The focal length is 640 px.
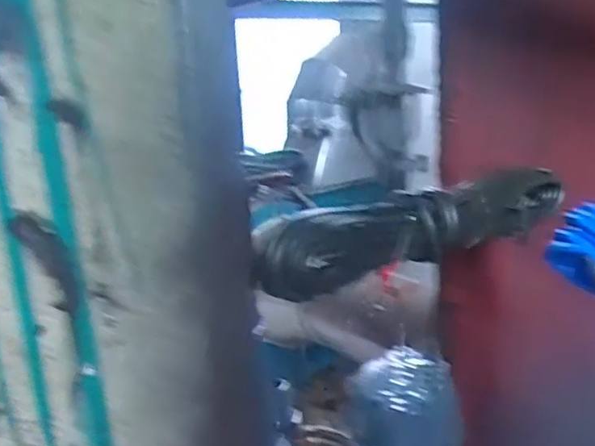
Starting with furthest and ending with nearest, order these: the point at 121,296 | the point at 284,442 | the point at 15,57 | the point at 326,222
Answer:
1. the point at 284,442
2. the point at 326,222
3. the point at 121,296
4. the point at 15,57

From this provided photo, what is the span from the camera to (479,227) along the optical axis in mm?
651

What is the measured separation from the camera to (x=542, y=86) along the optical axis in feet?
4.05

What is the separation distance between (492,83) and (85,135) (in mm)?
956

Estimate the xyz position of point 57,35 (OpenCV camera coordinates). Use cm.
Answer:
(-13.5, -10.6, 36.4)

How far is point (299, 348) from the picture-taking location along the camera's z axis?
268.3 cm

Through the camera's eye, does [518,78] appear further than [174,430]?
Yes

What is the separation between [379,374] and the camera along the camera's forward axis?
0.76 meters

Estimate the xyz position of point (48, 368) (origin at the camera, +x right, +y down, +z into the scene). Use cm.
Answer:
(-15.1, 8.9, 39.4)

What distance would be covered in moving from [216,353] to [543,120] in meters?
0.97

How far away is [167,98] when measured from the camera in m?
0.41

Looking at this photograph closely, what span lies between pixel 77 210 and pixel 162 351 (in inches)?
4.46

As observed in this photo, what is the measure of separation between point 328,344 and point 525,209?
2.05 meters

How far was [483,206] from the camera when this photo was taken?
63.6 centimetres

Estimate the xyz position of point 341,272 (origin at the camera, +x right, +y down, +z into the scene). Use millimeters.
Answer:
(38, 43, 568)

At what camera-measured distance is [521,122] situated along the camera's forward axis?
121.6 cm

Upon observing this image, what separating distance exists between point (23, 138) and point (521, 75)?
3.476ft

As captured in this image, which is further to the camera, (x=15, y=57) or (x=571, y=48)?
(x=571, y=48)

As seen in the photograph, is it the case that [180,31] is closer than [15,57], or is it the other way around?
[15,57]

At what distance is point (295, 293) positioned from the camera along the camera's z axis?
0.55 meters

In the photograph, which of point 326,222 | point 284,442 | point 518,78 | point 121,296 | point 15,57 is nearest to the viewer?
point 15,57

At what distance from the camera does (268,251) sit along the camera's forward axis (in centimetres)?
53.6

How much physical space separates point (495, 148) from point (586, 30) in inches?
11.42
